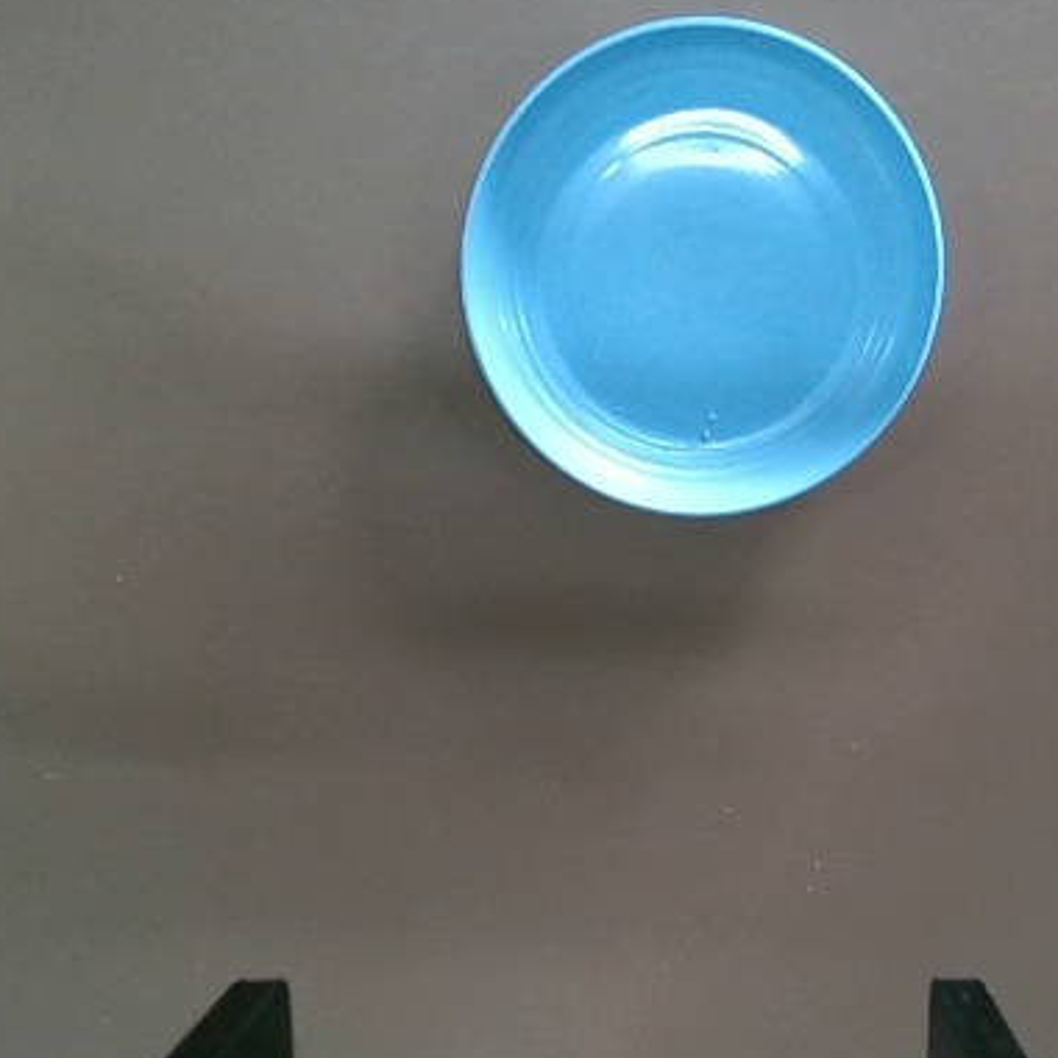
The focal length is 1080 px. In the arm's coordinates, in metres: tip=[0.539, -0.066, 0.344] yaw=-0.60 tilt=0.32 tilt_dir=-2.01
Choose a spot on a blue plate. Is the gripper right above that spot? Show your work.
Blue plate: at (708, 260)
Where the gripper would land: (615, 430)
Offset right in the picture ≈ 0.044 m
Offset up in the picture ≈ 0.071 m
Picture right, in the arm's axes = (cos(yaw), sin(yaw)) = (cos(-0.60), sin(-0.60)) = (0.825, -0.565)
Picture up, in the arm's axes = (-sin(yaw), cos(yaw)) = (0.565, 0.825)
Move = offset right · picture right + offset up · picture up = 0.044 · (0.825, -0.565) + 0.071 · (0.565, 0.825) = (0.076, 0.034) m
New position = tip + move = (0.539, -0.066) + (0.076, 0.034) = (0.615, -0.032) m
Distance to move = √(0.076² + 0.034²) = 0.083 m
Lined up (within 0.02 m)? 0.083 ≥ 0.02, so no
